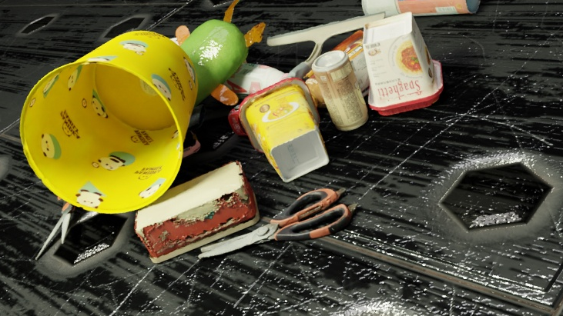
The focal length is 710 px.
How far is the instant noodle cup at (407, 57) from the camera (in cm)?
108.9
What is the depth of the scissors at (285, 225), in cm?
95.7
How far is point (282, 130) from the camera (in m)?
1.00
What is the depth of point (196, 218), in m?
0.96
